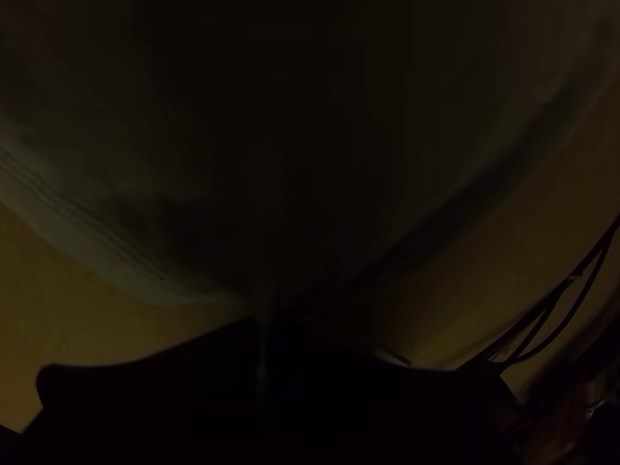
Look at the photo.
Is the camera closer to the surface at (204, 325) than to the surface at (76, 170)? Nope
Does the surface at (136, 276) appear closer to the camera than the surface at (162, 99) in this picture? Nope
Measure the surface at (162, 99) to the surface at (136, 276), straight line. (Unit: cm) 5.1 cm
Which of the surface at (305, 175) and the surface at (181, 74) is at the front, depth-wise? The surface at (181, 74)
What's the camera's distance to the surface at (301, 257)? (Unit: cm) 9.2 cm
